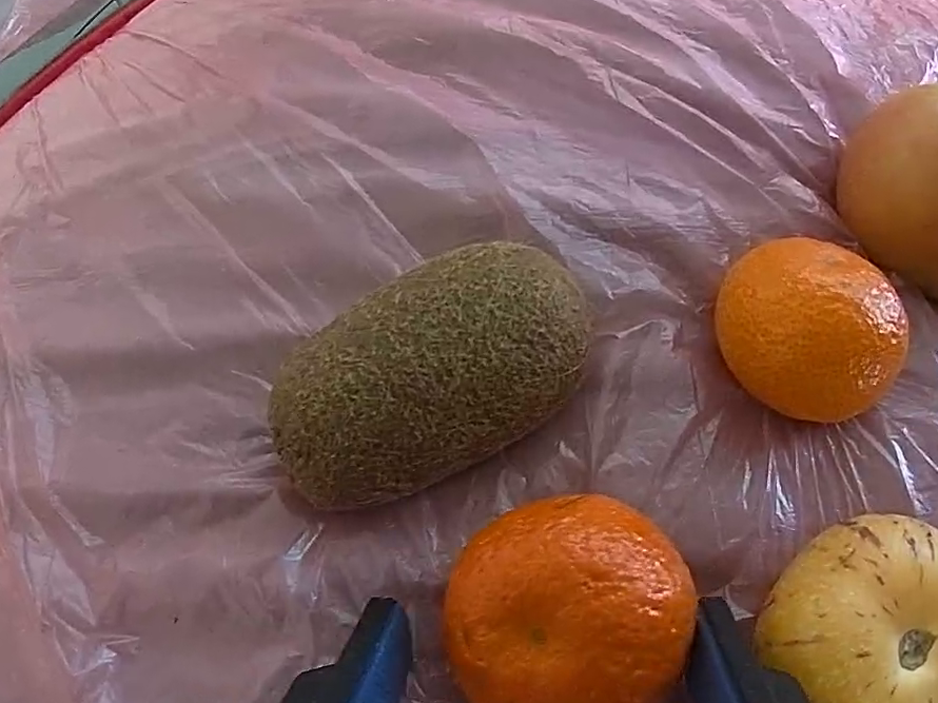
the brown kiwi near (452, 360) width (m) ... 0.039
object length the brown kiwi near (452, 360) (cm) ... 6.8
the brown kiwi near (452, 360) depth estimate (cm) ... 11.6
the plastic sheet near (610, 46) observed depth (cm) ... 16.2
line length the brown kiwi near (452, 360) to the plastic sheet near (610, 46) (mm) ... 116
